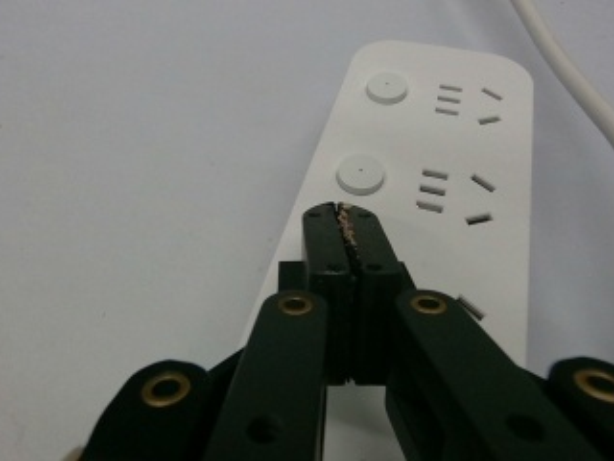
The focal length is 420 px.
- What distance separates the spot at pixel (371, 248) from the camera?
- ~8 centimetres
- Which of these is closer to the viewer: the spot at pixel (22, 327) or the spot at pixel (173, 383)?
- The spot at pixel (173, 383)
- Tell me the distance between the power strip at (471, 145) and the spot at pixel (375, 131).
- ~3 centimetres
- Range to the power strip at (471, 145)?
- ~14 centimetres
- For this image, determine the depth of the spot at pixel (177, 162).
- ~18 centimetres
